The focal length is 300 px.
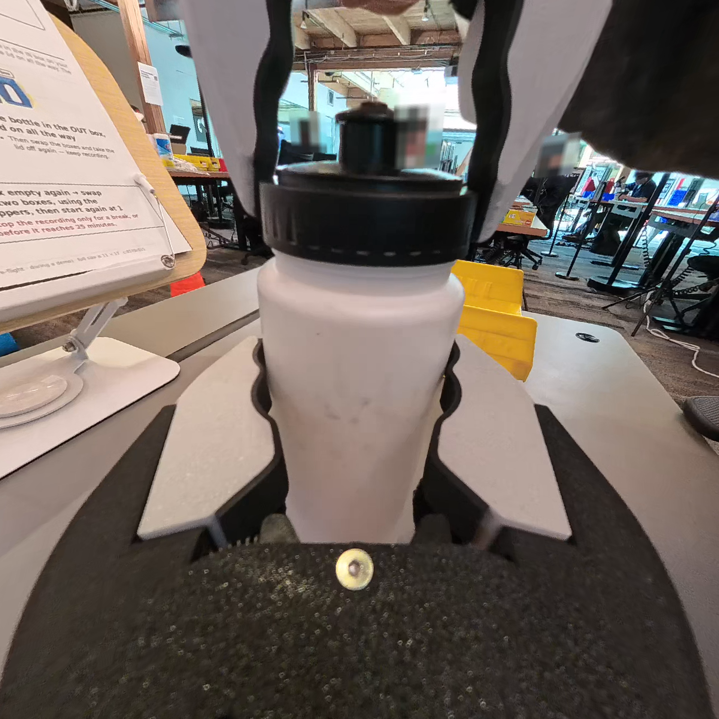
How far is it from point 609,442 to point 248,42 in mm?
396

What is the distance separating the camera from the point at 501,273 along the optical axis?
472 mm

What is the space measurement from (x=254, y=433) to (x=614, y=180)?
629.6 cm

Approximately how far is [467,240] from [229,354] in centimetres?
8.7

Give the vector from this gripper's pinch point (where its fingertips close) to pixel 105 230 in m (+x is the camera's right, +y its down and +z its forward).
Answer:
(-0.210, -0.098, 0.108)

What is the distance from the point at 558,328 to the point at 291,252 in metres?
0.594

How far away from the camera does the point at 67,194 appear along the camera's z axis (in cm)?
23.5

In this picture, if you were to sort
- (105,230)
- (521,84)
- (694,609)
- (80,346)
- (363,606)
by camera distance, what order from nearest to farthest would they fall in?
(363,606) < (521,84) < (694,609) < (105,230) < (80,346)

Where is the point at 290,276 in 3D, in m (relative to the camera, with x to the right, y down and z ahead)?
(-0.019, -0.023, 0.084)

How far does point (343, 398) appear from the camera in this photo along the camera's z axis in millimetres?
92

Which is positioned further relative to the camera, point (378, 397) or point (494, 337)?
point (494, 337)

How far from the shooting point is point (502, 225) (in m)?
1.461

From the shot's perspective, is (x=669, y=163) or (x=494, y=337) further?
(x=494, y=337)

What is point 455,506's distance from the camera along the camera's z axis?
68 millimetres

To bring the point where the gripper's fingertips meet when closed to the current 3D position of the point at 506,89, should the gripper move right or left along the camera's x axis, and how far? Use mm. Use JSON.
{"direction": "right", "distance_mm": 38}

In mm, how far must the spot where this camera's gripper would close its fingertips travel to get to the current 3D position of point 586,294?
3703

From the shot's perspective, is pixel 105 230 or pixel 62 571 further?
pixel 105 230

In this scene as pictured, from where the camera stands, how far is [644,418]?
34.1cm

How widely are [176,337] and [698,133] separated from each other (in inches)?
20.52

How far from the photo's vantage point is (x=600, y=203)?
3.799m

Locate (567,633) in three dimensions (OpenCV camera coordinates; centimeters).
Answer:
(2.9, 3.8, 4.2)

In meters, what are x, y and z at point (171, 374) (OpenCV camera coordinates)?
(-0.212, 0.017, 0.341)

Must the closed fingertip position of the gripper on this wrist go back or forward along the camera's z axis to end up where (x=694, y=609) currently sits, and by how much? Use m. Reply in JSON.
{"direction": "forward", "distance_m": 0.042}

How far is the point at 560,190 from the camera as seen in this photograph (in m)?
3.207

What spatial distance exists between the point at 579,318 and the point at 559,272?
153.6cm

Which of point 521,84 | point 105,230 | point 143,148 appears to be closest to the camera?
point 521,84

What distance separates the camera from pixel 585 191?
4.841m
